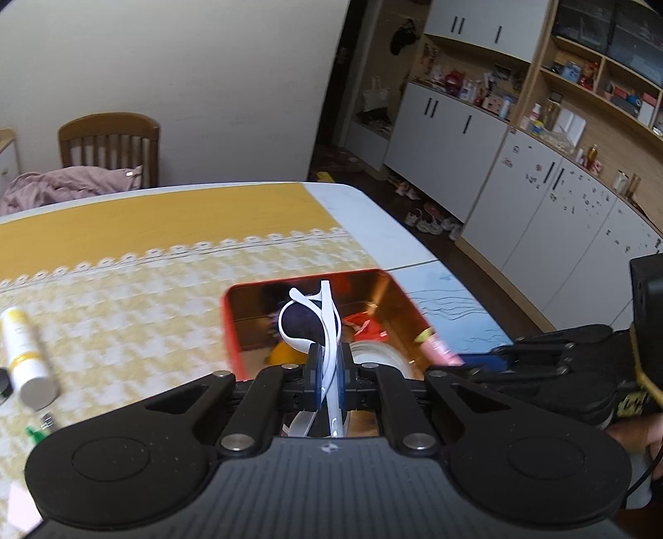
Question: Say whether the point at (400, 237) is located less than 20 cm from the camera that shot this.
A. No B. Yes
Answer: A

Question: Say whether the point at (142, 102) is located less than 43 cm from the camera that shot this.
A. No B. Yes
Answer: A

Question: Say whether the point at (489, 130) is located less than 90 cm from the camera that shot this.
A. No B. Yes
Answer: A

